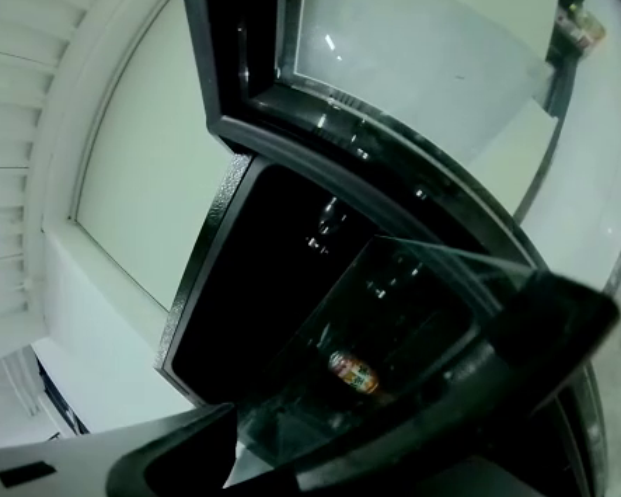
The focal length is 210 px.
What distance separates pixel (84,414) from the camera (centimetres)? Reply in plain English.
That's 94.5 centimetres.
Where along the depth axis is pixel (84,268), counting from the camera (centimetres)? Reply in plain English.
About 73.5 centimetres from the camera.
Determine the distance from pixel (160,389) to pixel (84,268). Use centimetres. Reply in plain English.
Close to 78.3 centimetres.
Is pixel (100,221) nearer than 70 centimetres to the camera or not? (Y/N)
N
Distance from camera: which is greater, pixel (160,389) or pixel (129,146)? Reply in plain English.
Pixel (129,146) is more distant.
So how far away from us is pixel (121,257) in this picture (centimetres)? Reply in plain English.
Approximately 90.2 centimetres.
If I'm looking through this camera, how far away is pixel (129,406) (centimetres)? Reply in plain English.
It's 74.2 centimetres away.
